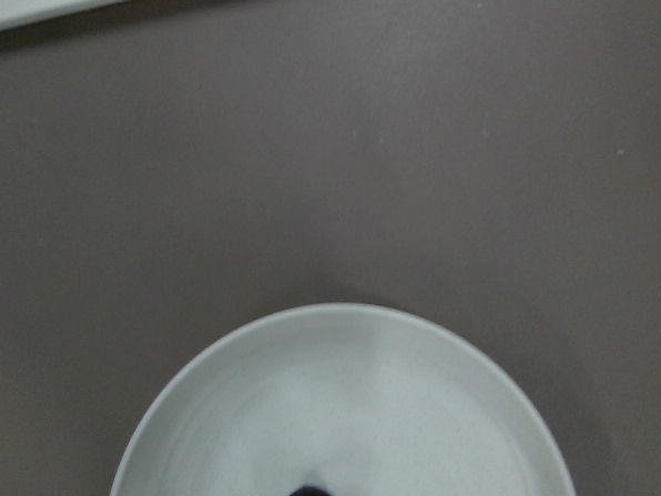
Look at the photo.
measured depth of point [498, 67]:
26.2 centimetres
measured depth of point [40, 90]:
27.0 centimetres
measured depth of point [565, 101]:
25.8 centimetres
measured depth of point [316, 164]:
26.0 centimetres
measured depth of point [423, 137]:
25.9 centimetres
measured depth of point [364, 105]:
26.2 centimetres
